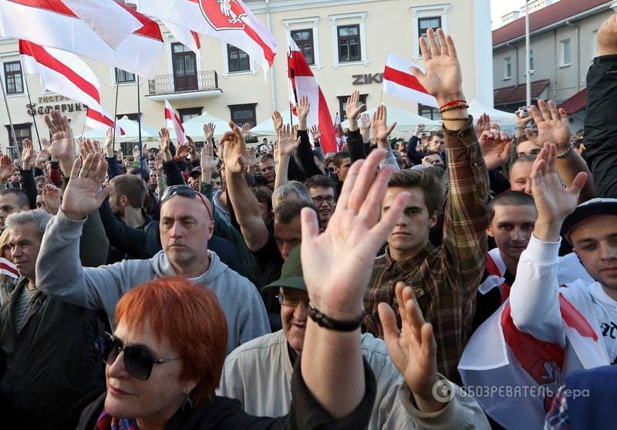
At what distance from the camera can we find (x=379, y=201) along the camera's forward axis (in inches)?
53.1

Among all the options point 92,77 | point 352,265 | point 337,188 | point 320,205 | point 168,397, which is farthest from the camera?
point 92,77

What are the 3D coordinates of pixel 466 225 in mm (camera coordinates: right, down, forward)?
(652, 41, 2482)

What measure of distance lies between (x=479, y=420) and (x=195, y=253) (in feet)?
5.99

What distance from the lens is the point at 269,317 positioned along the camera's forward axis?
340 centimetres

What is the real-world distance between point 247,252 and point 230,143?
745mm

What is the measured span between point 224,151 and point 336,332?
9.82 feet

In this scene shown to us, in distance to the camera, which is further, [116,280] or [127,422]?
[116,280]

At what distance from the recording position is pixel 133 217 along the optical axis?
4832 mm

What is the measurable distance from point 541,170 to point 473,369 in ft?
2.65

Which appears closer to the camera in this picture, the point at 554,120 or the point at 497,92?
the point at 554,120

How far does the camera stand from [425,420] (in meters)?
1.65

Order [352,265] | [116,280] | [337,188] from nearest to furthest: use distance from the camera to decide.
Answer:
[352,265]
[116,280]
[337,188]

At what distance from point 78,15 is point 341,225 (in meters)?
4.84

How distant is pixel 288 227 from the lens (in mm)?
3568

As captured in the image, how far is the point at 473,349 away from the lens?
2.43 meters

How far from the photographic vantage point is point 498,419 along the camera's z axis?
231 centimetres

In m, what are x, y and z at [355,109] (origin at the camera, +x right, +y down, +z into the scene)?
(0.51, -1.13, 6.43)

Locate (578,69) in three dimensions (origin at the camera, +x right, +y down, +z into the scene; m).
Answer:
(14.00, -7.51, 31.08)

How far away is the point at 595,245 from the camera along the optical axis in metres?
2.35

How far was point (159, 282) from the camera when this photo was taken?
6.52 feet

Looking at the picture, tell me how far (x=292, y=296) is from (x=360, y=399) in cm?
80

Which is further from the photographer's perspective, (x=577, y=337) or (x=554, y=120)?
(x=554, y=120)
